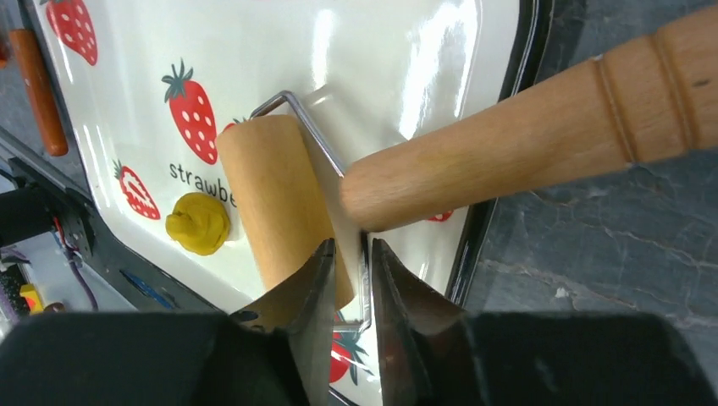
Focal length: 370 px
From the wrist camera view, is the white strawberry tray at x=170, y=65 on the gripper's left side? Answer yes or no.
yes
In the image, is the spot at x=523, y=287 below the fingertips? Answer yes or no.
yes
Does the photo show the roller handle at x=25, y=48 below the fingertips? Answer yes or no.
no
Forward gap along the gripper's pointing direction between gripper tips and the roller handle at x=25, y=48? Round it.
9 inches
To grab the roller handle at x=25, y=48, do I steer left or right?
left
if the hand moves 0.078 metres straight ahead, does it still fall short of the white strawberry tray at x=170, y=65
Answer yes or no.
yes
